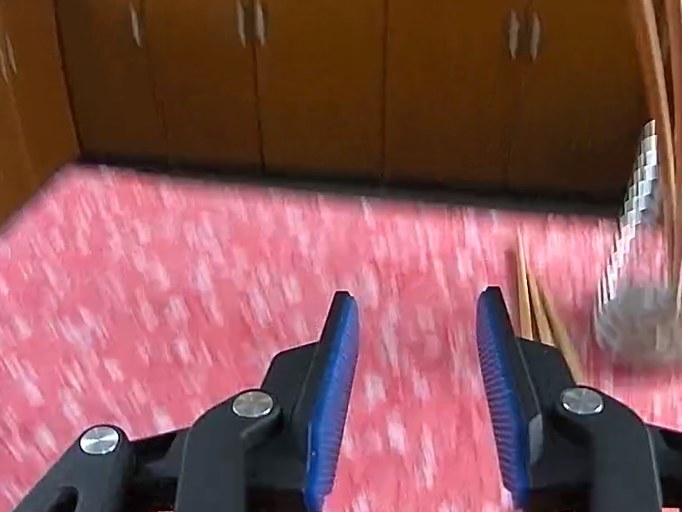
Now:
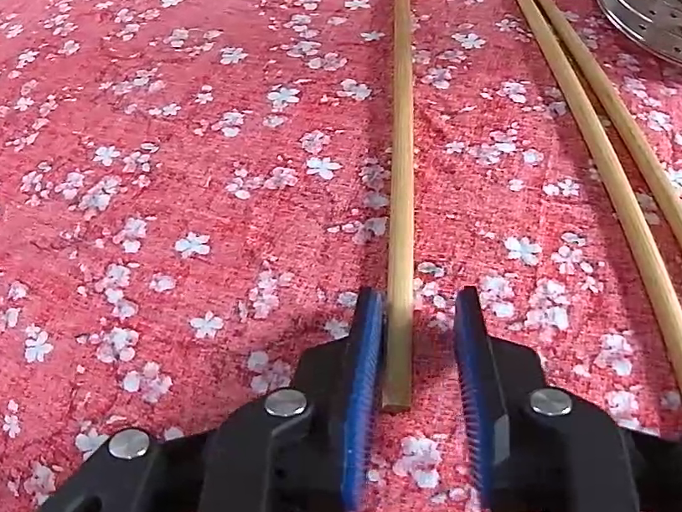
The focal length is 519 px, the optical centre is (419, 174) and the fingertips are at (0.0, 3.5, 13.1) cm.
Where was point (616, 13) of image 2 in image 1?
[604, 329]
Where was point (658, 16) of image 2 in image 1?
[634, 329]
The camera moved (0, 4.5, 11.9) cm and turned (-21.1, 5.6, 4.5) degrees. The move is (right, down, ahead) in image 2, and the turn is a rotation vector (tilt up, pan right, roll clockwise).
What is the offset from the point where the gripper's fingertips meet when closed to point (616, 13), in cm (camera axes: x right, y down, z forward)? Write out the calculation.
Same point in image 1: (604, 329)
Lens distortion: too large to triangulate
Estimated depth: about 21.1 cm
Right of the camera: about 8.8 cm
Down from the camera: about -7.2 cm
From the fingertips = (right, down, depth) - fingertips = (8.8, -7.2, 21.1) - (0.0, 3.5, 13.1) = (8.8, -10.7, 8.0) cm
Between the fingers? no
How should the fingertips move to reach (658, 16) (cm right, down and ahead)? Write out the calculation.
Same point in image 1: (634, 329)
Lens distortion: too large to triangulate
Estimated depth: about 21.9 cm
Right of the camera: about 11.3 cm
Down from the camera: about -7.5 cm
From the fingertips = (right, down, depth) - fingertips = (11.3, -7.5, 21.9) - (0.0, 3.5, 13.1) = (11.3, -11.0, 8.8) cm
Between the fingers? no
